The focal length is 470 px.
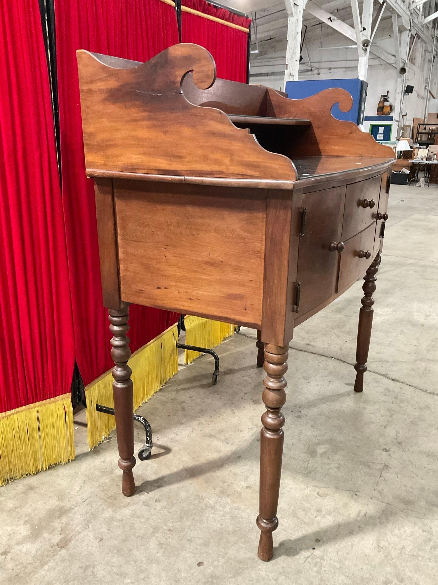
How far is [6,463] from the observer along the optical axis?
1549mm

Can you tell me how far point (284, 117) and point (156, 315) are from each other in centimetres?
100

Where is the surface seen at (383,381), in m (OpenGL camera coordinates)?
(0.81, -0.44, -2.32)

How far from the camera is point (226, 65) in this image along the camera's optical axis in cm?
234

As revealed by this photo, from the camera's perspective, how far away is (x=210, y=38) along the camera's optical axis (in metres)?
2.19

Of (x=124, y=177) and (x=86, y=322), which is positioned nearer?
(x=124, y=177)

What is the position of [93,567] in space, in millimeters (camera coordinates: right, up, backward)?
(-337, -736, -1270)

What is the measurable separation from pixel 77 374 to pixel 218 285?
3.19 ft

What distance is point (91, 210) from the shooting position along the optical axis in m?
1.62

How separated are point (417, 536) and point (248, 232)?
106 centimetres

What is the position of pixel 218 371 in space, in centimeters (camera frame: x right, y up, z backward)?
(0, -39, -233)

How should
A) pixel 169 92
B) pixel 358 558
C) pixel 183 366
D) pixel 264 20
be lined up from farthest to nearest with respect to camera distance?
pixel 264 20 > pixel 183 366 > pixel 358 558 > pixel 169 92

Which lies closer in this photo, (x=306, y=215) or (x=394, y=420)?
(x=306, y=215)

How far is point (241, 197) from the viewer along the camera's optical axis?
107 centimetres

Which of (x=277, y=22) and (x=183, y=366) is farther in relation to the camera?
(x=277, y=22)

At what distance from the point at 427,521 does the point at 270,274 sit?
100 cm

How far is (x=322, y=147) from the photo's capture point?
192 cm

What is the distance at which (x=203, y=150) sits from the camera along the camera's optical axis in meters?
1.07

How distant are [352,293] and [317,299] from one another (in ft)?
8.34

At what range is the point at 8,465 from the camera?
5.10 ft

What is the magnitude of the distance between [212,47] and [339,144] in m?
0.82

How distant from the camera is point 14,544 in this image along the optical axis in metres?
1.34

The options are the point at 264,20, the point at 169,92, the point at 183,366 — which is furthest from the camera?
the point at 264,20
